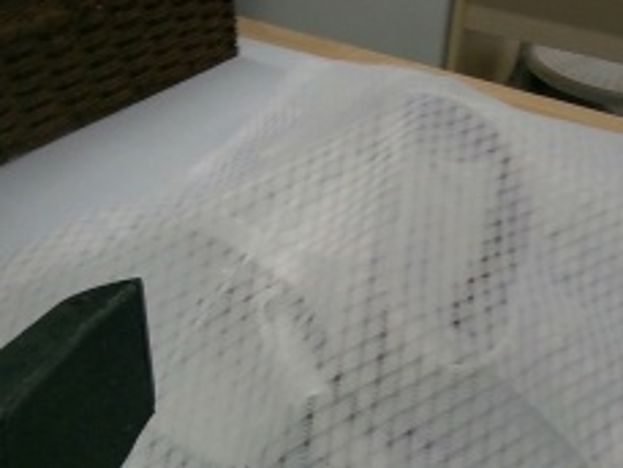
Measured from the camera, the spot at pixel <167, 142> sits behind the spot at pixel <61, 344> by 0.299 m.
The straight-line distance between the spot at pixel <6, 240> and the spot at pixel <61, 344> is 0.252 m.
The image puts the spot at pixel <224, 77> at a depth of 0.457 m.
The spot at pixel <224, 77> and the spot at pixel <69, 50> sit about 0.120 m from each other.
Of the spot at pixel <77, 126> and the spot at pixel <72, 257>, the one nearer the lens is the spot at pixel <72, 257>.
